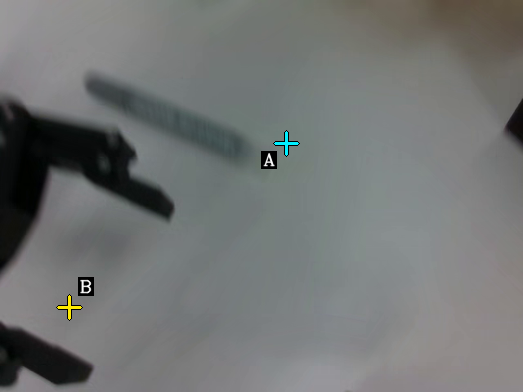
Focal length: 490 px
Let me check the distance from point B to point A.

Estimated: 153 mm.

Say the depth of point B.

281 mm or so.

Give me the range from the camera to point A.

279 mm, roughly.

